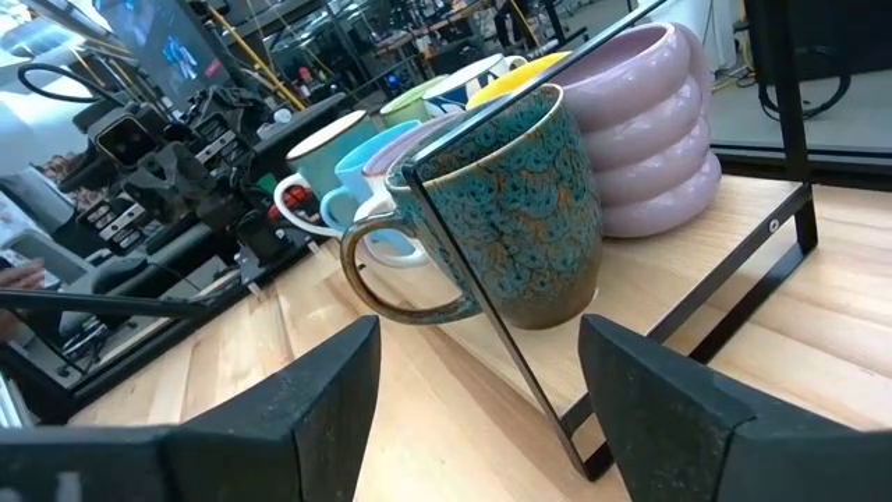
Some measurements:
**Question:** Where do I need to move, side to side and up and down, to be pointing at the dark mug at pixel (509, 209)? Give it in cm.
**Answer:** right by 2.0 cm, up by 0.0 cm

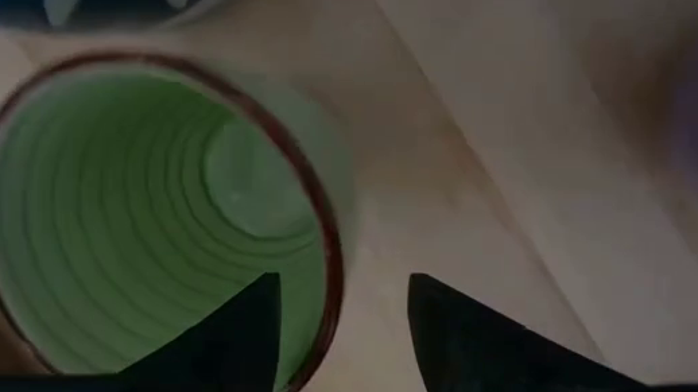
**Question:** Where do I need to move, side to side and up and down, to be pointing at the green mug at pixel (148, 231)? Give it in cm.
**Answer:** left by 6.7 cm, up by 0.1 cm

